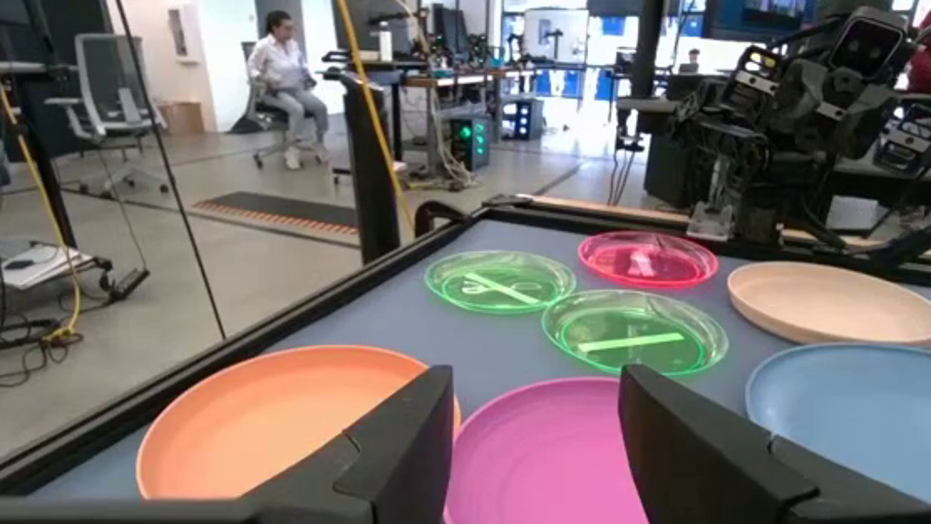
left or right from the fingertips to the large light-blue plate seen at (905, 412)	Right.
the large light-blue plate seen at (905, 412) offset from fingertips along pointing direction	0.234 metres.
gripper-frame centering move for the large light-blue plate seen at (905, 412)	Right 0.284 metres, down 0.146 metres.
